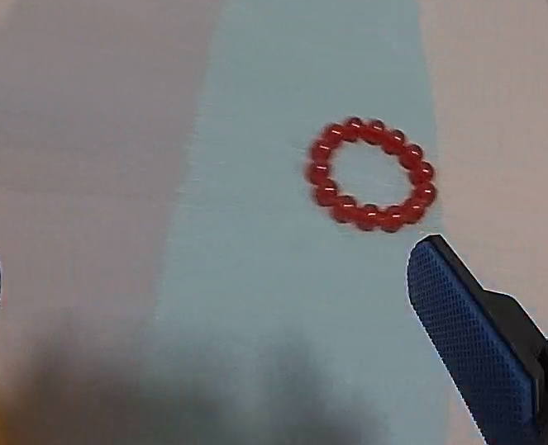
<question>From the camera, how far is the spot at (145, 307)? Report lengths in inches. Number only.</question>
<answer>9.3</answer>
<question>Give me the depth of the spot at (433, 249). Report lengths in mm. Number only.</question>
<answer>109</answer>
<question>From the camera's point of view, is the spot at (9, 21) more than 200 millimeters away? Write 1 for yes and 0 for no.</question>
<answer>1</answer>
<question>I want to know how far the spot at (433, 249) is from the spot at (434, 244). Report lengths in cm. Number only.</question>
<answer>0.2</answer>
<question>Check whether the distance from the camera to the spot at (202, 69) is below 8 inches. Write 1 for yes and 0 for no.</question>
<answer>0</answer>
